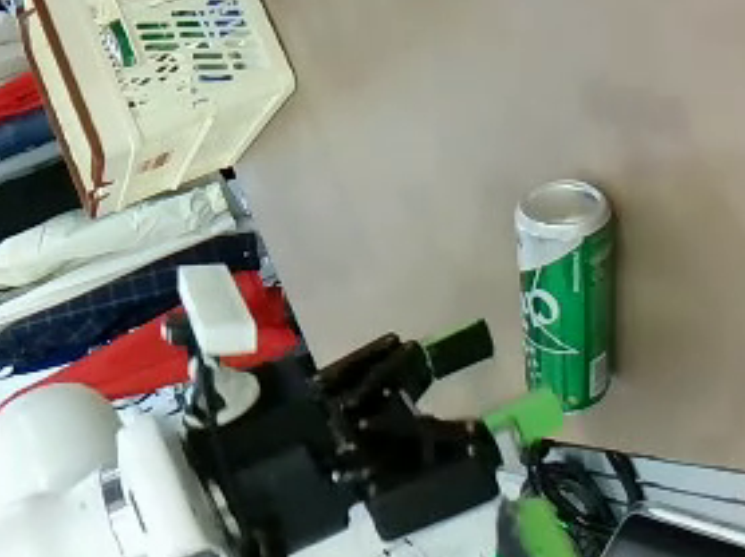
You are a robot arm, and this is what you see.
> If the two vertical halves of the frame changed places, would the part of the basket at column 151, row 46 be found to the right of the centre line?
yes
> Of left or right, which half of the picture contains the part of the basket at column 151, row 46?
left
